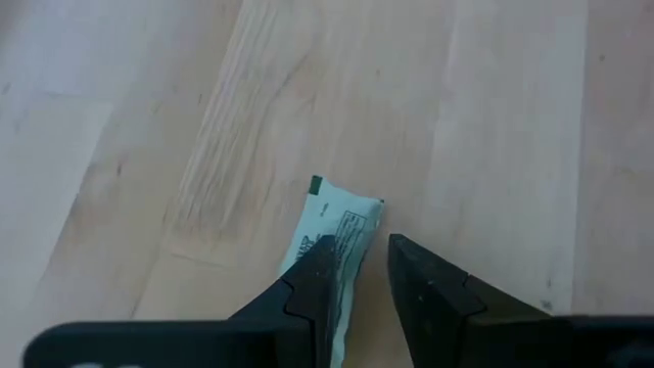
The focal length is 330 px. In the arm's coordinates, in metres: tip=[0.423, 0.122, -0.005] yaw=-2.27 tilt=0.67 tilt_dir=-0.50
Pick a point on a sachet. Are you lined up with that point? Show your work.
Sachet: pixel (345, 218)
Spot straight below the gripper: (360, 244)
Gap right in the picture ≈ -0.004 m
Gap up in the picture ≈ 0.008 m
Picture right, in the arm's axes = (cos(yaw), sin(yaw)) = (cos(-2.27), sin(-2.27)) = (-0.644, -0.765)
Picture up, in the arm's axes = (-sin(yaw), cos(yaw)) = (0.765, -0.644)
Move = gap right × picture right + gap up × picture up = -0.004 × (-0.644, -0.765) + 0.008 × (0.765, -0.644) = (0.009, -0.002) m
Target = tip + move = (0.423, 0.122) + (0.009, -0.002) = (0.432, 0.120) m
Length of the move = √(0.009² + (-0.002)²) = 0.009 m
Lined up (within 0.02 m)? 0.009 < 0.02, so yes
